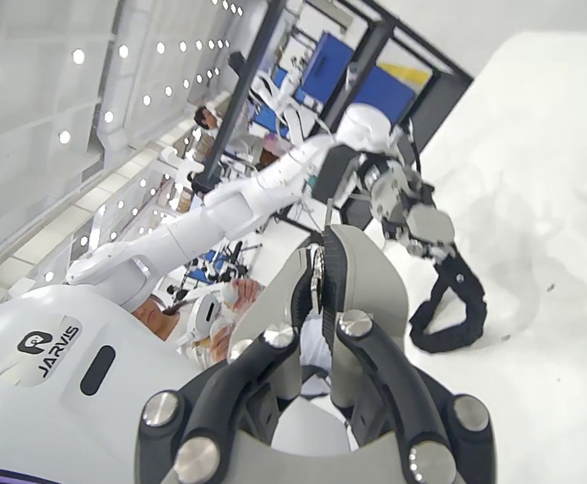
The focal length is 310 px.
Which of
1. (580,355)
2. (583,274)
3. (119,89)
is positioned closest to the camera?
(580,355)

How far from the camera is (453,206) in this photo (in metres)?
0.555

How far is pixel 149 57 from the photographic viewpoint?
5.128 meters

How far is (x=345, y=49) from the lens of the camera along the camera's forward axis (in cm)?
194.1

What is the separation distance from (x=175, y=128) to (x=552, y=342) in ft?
21.894

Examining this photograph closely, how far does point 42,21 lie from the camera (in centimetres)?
328.4

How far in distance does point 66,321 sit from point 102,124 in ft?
18.779

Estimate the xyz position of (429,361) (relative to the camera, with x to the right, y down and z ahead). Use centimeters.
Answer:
(21.0, 18.9, 46.3)

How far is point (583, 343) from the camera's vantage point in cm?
28.0

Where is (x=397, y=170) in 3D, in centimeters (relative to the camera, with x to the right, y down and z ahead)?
(12.8, -9.0, 38.3)

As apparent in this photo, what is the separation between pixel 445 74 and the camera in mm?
1196

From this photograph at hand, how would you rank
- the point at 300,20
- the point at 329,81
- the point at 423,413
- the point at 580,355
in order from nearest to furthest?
the point at 423,413 < the point at 580,355 < the point at 329,81 < the point at 300,20

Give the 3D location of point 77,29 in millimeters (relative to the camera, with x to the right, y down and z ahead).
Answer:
(-2561, -2504, 3762)

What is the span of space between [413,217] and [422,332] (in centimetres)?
24.6

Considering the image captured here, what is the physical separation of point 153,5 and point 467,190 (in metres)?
5.812

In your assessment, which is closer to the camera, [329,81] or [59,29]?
[329,81]

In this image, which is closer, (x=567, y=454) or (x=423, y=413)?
(x=423, y=413)

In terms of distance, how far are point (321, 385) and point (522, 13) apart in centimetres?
210.9

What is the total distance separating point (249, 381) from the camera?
7.5cm

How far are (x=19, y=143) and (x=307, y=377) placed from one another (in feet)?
15.414

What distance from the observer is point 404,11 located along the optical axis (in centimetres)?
333.5

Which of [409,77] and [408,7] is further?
[408,7]

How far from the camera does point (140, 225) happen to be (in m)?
5.816
